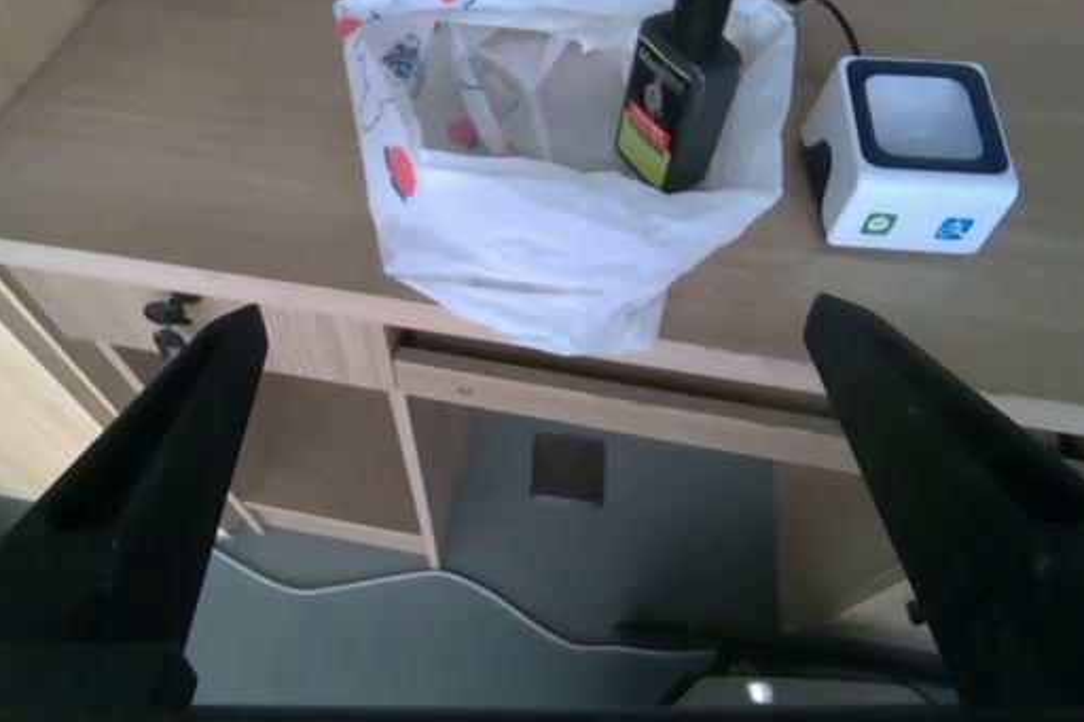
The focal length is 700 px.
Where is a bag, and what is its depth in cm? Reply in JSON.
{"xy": [532, 236], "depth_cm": 35.5}
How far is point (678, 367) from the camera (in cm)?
43.1
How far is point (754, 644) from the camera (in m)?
0.99
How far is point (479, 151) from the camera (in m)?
0.48
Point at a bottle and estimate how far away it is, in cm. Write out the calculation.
Position in the image: (687, 58)
Opposite edges: (634, 67), (733, 89)
Size in pixels = √((733 - 634)² + (89 - 67)²) = 101 px
Actual size ≈ 6.3 cm
Distance from the camera = focal length · actual size / size in pixels = 700 · 6.3 / 101 = 43.7 cm
